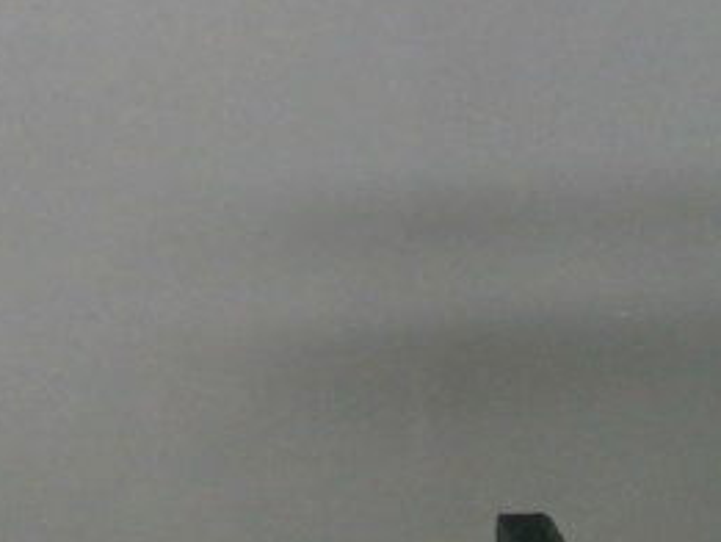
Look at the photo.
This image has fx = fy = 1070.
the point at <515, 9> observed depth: 0.543 m
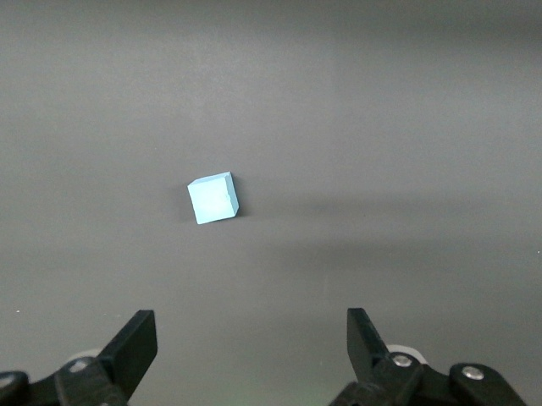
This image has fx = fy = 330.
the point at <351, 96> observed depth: 0.511 m
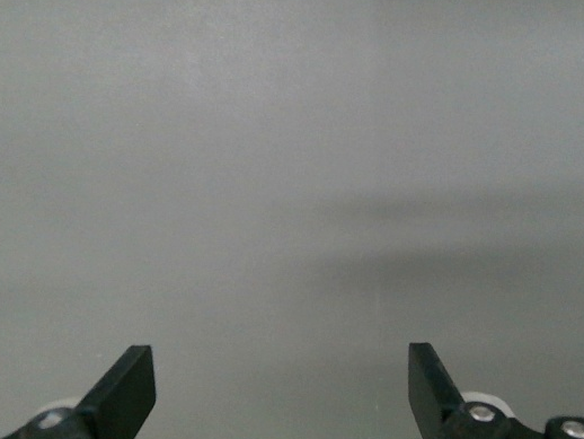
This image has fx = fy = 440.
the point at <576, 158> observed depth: 0.515 m
